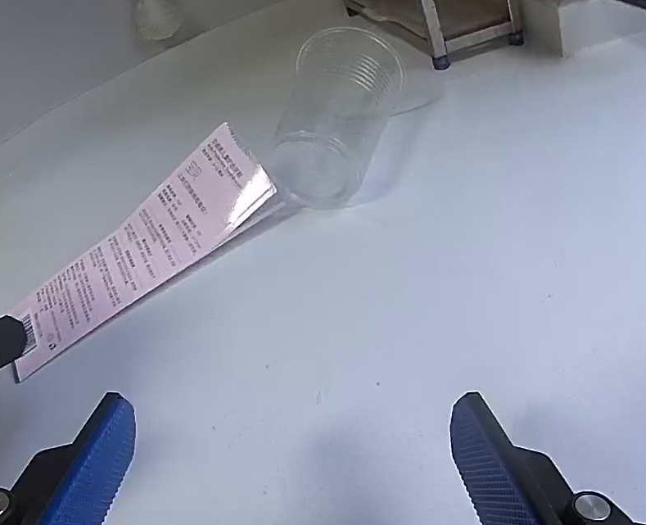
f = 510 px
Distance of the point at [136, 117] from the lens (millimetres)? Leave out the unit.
485
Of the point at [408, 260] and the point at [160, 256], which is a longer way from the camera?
point at [160, 256]
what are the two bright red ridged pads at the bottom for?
those ridged pads are blue, not red, and they look like the gripper's fingertips.
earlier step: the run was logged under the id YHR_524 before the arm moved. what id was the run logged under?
the run was logged under YHR_524.
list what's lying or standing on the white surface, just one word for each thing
cup, package, stand
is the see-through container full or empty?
it's empty
